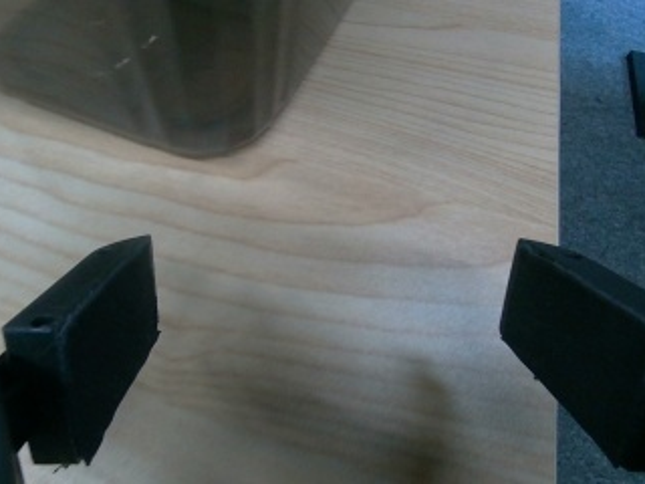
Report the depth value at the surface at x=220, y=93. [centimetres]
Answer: 12.6cm.
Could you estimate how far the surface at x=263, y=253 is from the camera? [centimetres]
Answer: 13.2cm.
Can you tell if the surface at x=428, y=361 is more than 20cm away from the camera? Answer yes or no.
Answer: No.
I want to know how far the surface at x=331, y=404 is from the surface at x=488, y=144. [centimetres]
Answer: 10.8cm.
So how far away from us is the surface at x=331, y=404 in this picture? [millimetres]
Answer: 113mm.
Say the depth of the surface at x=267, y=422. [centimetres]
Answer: 10.9cm.
